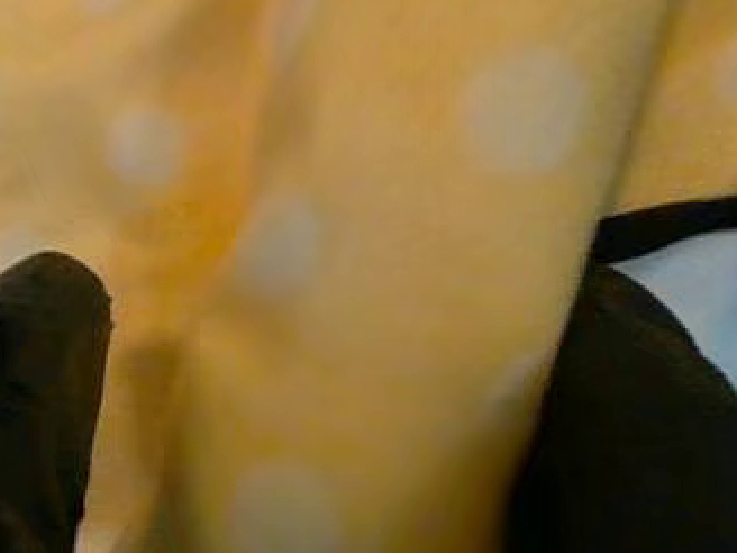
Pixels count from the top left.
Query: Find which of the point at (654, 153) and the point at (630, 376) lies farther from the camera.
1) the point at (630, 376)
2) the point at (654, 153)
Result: 2
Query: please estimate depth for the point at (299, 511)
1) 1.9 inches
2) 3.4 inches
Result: 2
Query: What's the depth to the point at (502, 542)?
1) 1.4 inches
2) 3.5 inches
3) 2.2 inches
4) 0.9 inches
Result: 2
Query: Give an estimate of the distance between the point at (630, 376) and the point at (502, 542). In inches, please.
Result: 0.9 inches.
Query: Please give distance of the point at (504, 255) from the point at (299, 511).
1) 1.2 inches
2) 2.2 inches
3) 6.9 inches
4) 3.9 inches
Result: 1
